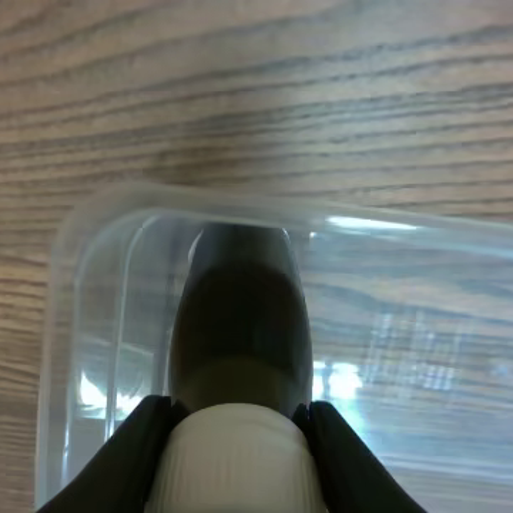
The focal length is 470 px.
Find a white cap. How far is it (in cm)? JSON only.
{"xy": [238, 465], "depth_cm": 6.8}
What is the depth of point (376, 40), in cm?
17.7
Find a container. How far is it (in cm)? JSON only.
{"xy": [500, 332], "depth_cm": 19.9}
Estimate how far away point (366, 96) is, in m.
0.181
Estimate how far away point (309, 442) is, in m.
0.083
